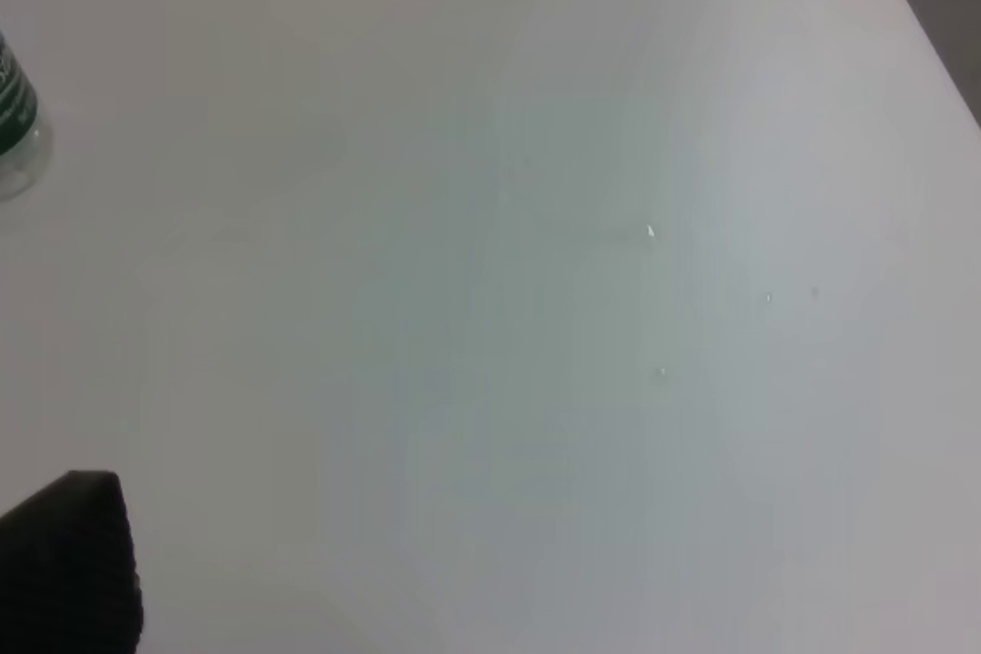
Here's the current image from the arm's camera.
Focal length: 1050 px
Would the gripper still be short of the bottle after advancing 200 millimetres in the direction it points? yes
How should I move, left or right, to get my gripper in line with the bottle? left
